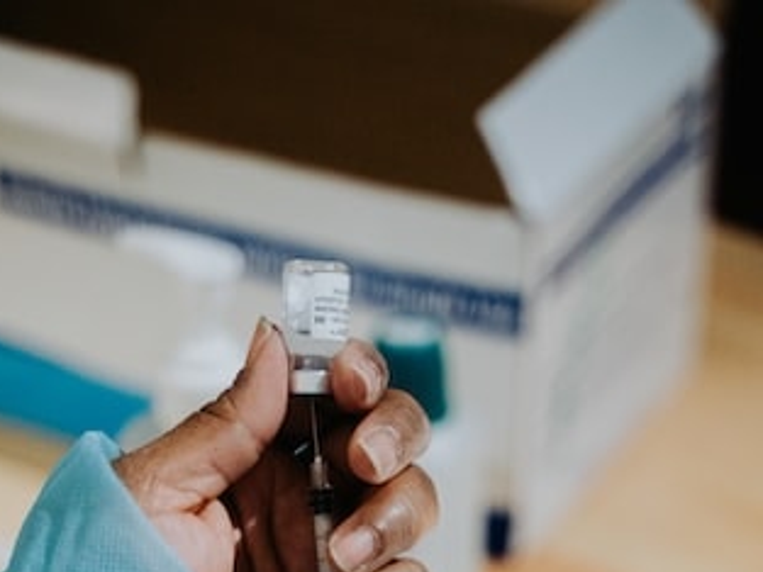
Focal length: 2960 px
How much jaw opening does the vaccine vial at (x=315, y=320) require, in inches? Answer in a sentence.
Edge to edge, the vaccine vial at (x=315, y=320) spans 0.7 inches.
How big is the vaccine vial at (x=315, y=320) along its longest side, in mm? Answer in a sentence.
Tip to tip, the vaccine vial at (x=315, y=320) measures about 35 millimeters.
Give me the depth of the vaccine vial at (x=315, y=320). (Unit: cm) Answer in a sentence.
The vaccine vial at (x=315, y=320) lies at roughly 76.9 centimeters from the camera.
